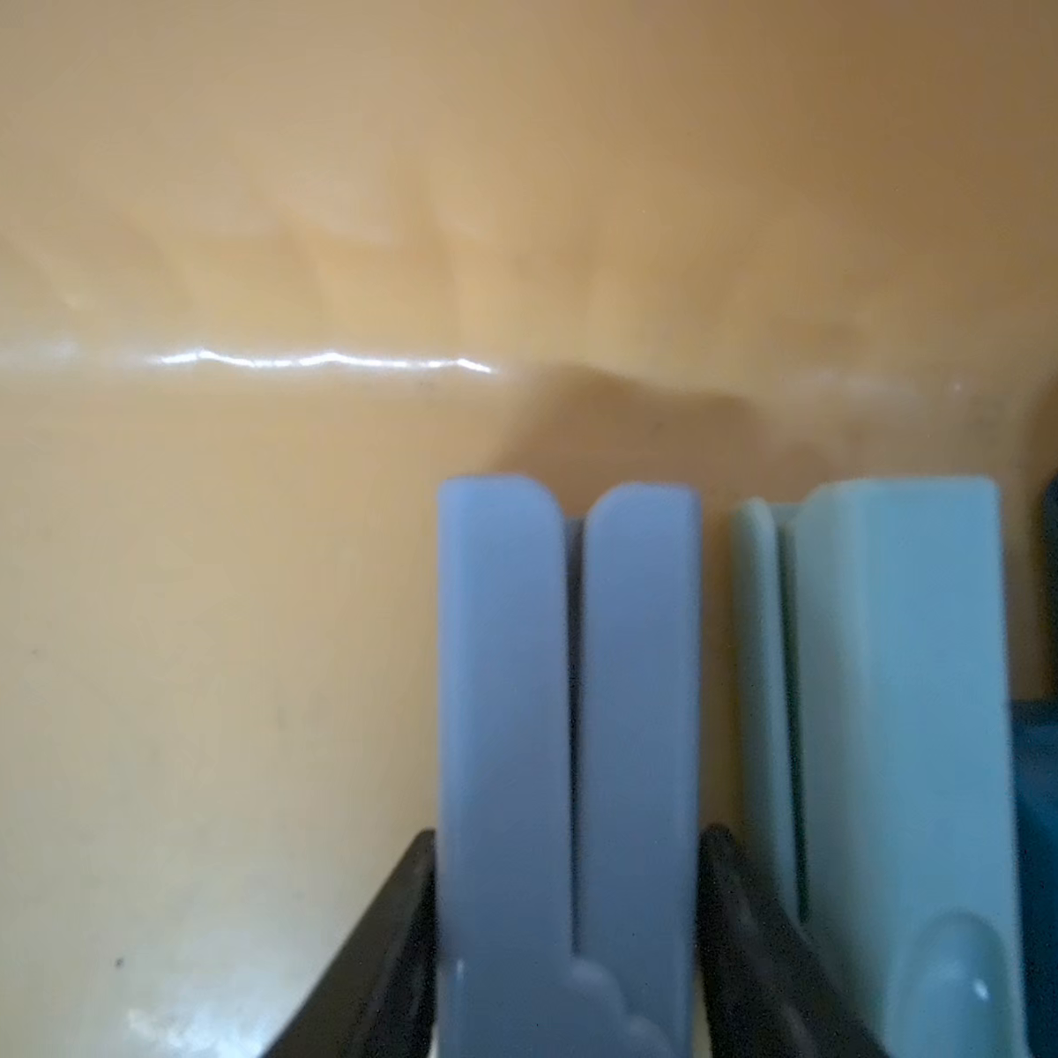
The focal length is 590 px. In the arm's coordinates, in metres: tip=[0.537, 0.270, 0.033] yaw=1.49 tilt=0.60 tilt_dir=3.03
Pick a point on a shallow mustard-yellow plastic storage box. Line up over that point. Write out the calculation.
Shallow mustard-yellow plastic storage box: at (107, 596)
Going straight down, the gripper lands at: (580, 864)
Offset right in the picture ≈ -0.078 m
Offset up in the picture ≈ 0.039 m
Picture right, in the arm's axes = (cos(yaw), sin(yaw)) = (cos(1.49), sin(1.49)) = (0.081, 0.997)
Picture up, in the arm's axes = (-sin(yaw), cos(yaw)) = (-0.997, 0.081)
Move = offset right × picture right + offset up × picture up = -0.078 × (0.081, 0.997) + 0.039 × (-0.997, 0.081) = (-0.045, -0.075) m
New position = tip + move = (0.537, 0.270) + (-0.045, -0.075) = (0.492, 0.195) m
Length of the move = √((-0.045)² + (-0.075)²) = 0.087 m
Lined up to begin with (within 0.02 m)? 0.087 ≥ 0.02, so no
